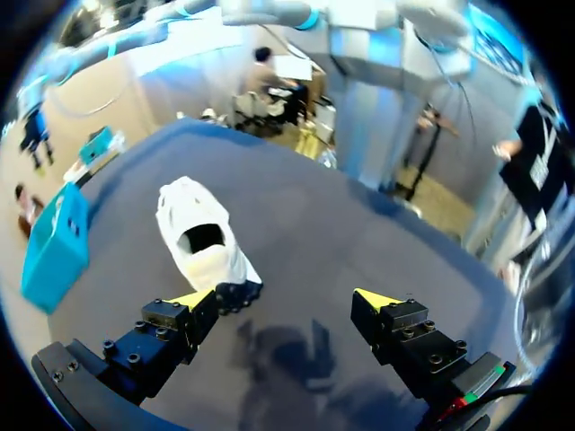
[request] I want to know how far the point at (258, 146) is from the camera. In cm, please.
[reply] 53.9 cm, roughly.
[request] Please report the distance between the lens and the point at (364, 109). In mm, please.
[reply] The depth is 533 mm.
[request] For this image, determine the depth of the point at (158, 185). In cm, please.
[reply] It's 44.8 cm away.
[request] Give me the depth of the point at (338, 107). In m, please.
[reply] Roughly 0.654 m from the viewpoint.
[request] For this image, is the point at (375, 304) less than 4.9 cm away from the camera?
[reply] No
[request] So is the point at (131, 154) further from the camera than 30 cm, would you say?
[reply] Yes
